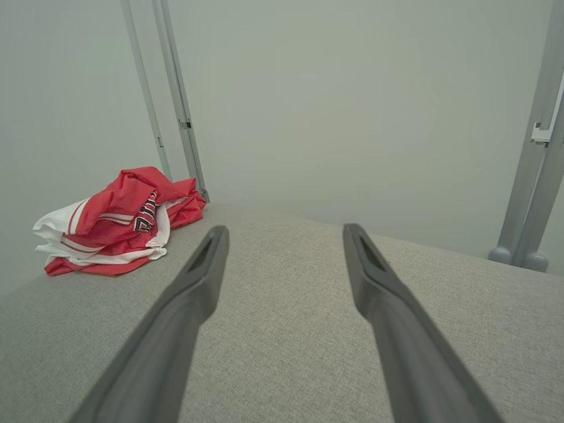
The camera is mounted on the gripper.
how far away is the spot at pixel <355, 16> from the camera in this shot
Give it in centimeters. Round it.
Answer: 62 cm.
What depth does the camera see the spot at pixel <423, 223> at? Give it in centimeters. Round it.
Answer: 70 cm.
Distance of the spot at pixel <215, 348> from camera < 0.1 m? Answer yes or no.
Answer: No.
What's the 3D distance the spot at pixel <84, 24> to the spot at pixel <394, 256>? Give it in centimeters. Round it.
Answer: 94 cm.
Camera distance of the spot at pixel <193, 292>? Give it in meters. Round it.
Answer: 0.08 m.
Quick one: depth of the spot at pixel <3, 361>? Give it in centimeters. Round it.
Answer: 30 cm.
